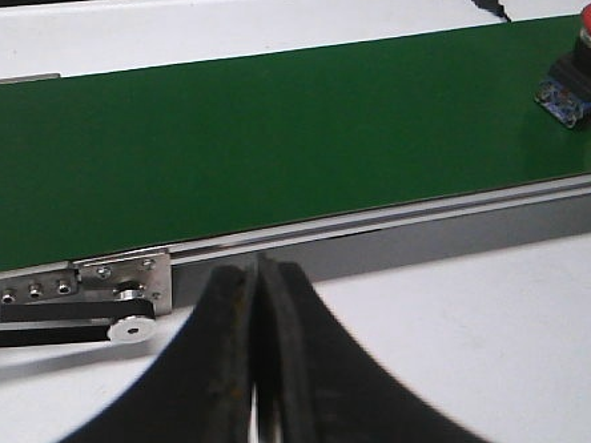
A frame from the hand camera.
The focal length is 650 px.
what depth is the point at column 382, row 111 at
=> The point at column 382, row 111 has a depth from the camera of 17.2 inches.
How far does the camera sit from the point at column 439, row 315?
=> Along the camera's viewing axis, the point at column 439, row 315 is 16.9 inches out.
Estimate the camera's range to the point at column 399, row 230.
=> The point at column 399, row 230 appears at a camera distance of 16.2 inches.
